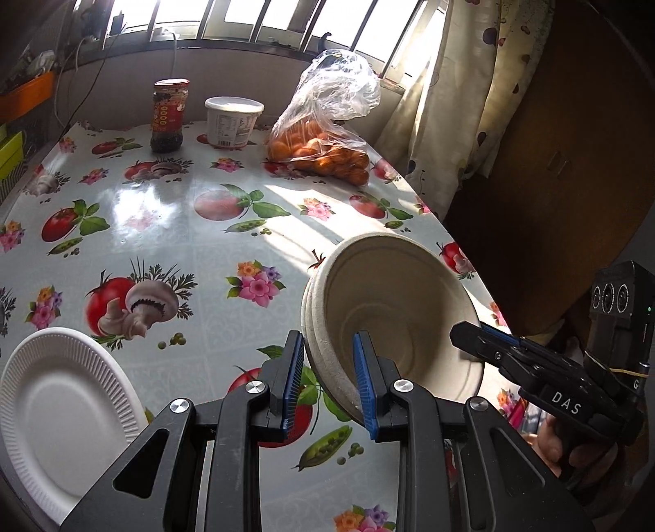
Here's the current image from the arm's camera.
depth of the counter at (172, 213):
26.5 centimeters
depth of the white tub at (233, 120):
37.0 centimeters
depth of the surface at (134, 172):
29.0 centimeters
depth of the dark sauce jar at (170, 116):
30.3 centimeters
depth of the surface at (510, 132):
69.0 centimeters
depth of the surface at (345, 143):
43.5 centimeters
